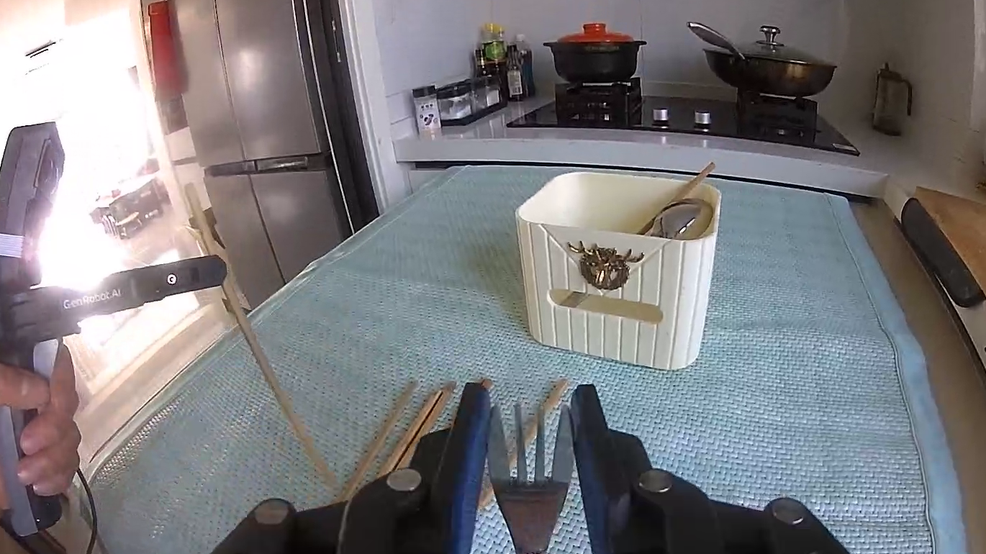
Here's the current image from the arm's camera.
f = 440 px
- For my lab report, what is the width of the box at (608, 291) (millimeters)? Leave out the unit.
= 153
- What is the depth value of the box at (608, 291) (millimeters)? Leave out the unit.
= 343
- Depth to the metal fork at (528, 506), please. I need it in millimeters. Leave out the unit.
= 106
